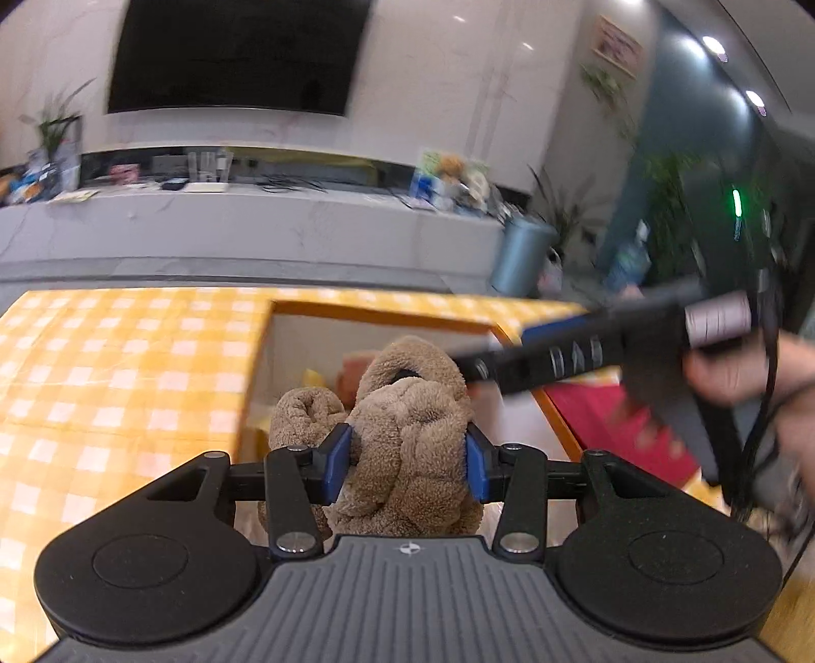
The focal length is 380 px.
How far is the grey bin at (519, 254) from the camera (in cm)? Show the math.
Actual span ≈ 24.2 cm
Opposite edges: (498, 249), (543, 266)
Apparent span = sqrt((543 - 498)^2 + (266 - 249)^2) = 48 px
Depth = focal length * actual span / apparent span = 380 * 24.2 / 48 = 191.6 cm
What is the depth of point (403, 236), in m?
1.747
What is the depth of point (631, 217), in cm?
237.2
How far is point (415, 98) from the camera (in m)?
1.601
